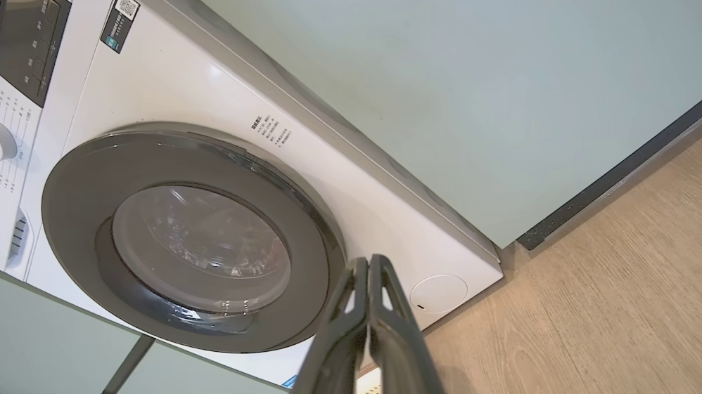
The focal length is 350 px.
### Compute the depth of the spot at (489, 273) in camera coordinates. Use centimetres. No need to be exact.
63

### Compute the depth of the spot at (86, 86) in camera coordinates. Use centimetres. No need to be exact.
45

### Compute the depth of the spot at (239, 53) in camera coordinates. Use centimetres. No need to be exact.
43

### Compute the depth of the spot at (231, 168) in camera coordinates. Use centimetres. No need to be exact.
47

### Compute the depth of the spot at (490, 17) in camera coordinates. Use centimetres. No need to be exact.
40

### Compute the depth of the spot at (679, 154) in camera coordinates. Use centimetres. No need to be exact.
52

